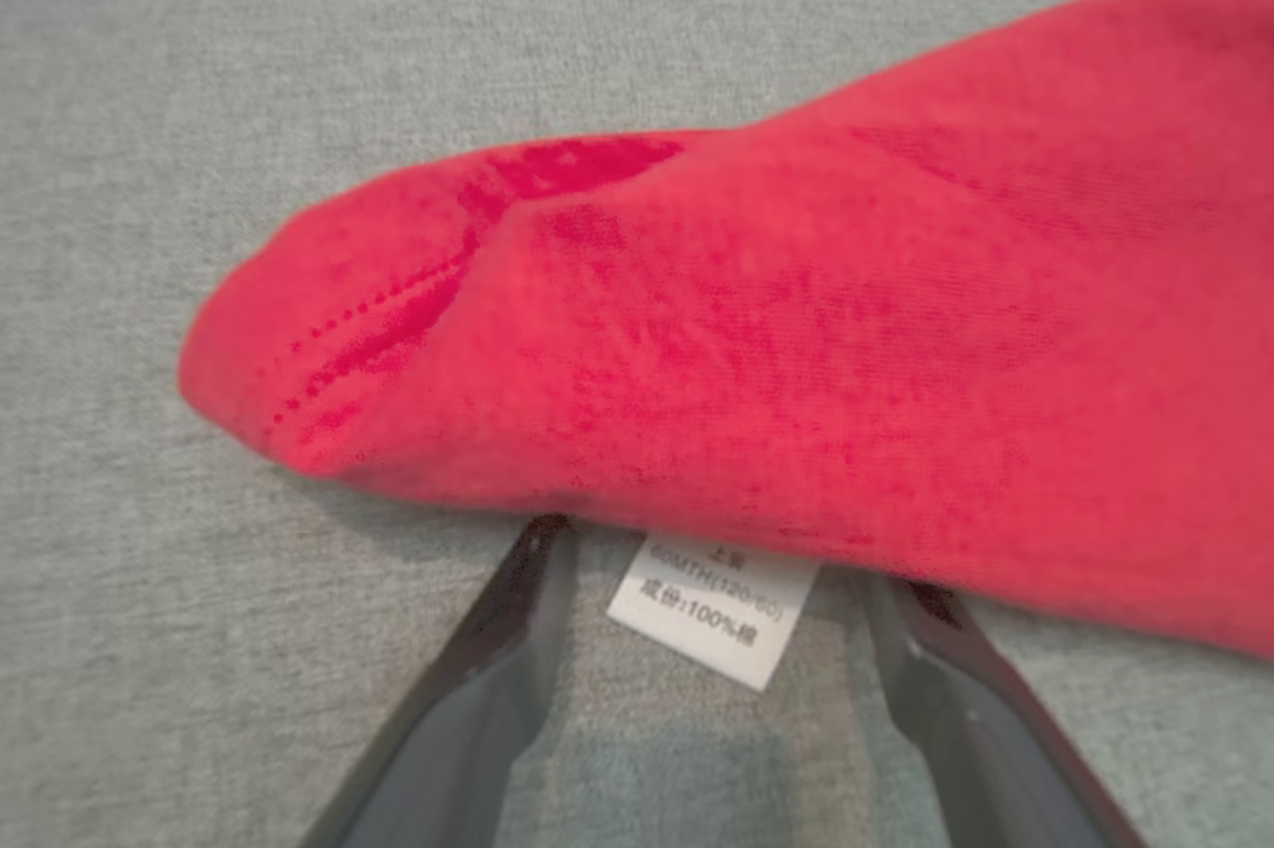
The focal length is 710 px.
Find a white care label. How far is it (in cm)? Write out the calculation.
Position in the image: (710, 598)
Edge pixels: (637, 556), (793, 629)
Size in pixels = sqrt((793 - 637)^2 + (629 - 556)^2) = 172 px
True size: about 2.4 cm
Depth = focal length * true size / size in pixels = 710 * 2.4 / 172 = 9.9 cm
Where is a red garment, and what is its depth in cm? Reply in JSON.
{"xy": [894, 354], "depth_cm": 8.4}
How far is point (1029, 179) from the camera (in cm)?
8.6
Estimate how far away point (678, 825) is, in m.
0.091
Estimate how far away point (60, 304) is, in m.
0.107
